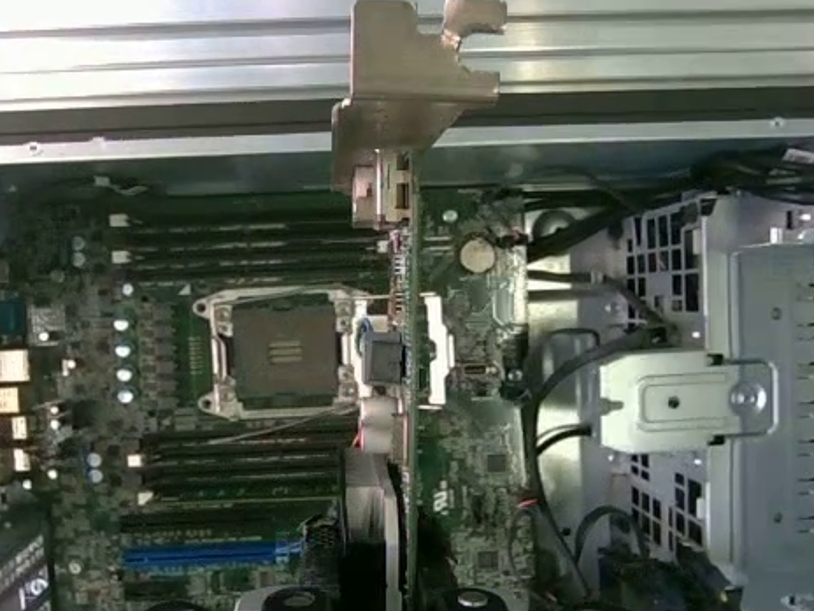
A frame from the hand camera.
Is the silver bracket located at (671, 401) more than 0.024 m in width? Yes
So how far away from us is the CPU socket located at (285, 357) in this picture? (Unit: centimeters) 40.0 cm
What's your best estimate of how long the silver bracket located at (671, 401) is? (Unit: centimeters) 8.3 cm
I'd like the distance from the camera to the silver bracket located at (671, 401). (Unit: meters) 0.333 m
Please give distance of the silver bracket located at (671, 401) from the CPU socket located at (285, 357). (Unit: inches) 8.1 in
